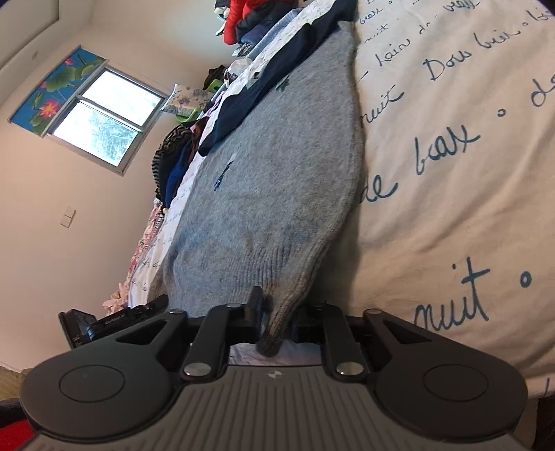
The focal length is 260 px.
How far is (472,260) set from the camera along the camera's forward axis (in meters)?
0.073

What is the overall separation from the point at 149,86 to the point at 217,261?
3.050m

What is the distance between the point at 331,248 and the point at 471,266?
2.85 inches

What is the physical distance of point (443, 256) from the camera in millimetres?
85

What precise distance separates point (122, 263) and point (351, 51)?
7.450 feet

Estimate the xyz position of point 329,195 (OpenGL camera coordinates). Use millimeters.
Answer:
(32, 22, -149)

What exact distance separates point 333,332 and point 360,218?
70mm

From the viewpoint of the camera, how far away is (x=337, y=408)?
1.69 inches

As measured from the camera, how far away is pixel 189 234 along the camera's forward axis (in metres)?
0.381

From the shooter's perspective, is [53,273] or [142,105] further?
[142,105]

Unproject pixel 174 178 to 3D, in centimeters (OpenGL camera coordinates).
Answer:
(-32.6, 17.6, -78.6)

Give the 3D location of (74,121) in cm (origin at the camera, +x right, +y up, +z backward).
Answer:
(-202.1, 111.9, -184.9)

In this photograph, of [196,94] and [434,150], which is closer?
[434,150]

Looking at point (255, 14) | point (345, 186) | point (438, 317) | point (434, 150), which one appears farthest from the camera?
point (255, 14)

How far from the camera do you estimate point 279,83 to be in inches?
14.71

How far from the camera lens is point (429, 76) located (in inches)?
4.60

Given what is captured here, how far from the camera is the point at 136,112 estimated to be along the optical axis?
2.284 meters

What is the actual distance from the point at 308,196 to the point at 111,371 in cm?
14.5

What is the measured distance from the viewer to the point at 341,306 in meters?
0.117

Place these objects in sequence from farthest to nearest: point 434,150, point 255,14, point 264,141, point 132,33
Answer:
point 132,33 → point 255,14 → point 264,141 → point 434,150

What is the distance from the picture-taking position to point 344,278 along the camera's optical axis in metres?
0.121

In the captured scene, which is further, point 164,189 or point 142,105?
point 142,105

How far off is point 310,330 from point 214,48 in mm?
3223
